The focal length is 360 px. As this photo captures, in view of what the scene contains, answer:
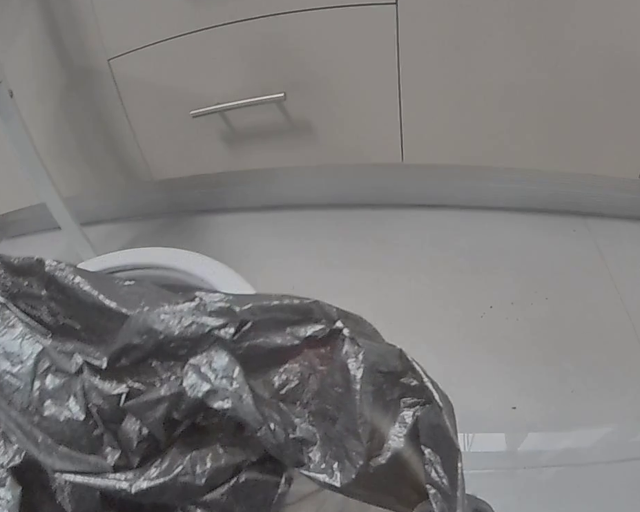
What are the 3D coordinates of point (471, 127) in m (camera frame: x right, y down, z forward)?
(0.200, -0.187, 0.463)

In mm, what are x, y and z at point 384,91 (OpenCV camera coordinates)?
(75, -224, 471)

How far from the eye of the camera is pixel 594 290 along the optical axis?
1.308 feet

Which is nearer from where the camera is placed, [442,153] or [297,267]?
[442,153]

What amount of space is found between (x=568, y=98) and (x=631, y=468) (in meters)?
0.469

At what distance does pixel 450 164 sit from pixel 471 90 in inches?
4.54

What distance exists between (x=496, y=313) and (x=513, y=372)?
0.303ft

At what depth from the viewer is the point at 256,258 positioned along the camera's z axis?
2.009 ft

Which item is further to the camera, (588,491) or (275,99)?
(275,99)

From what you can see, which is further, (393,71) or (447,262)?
(447,262)

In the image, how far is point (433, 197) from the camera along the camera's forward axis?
2.032 ft

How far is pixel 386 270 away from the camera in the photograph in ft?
1.710

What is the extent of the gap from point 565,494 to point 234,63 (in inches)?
25.93

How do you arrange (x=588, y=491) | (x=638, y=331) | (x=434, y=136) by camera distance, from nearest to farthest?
(x=588, y=491) < (x=638, y=331) < (x=434, y=136)

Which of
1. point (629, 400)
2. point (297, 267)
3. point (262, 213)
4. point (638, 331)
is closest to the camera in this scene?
point (629, 400)

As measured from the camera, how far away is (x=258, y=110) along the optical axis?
541mm

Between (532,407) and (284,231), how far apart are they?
1.616 ft

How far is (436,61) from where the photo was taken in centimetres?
42.4

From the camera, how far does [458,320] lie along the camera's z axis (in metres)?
0.420

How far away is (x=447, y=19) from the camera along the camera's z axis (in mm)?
387

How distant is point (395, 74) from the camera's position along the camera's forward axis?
45.2cm

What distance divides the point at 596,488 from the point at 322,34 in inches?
24.03

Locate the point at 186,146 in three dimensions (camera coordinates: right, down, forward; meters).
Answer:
(-0.229, -0.182, 0.614)
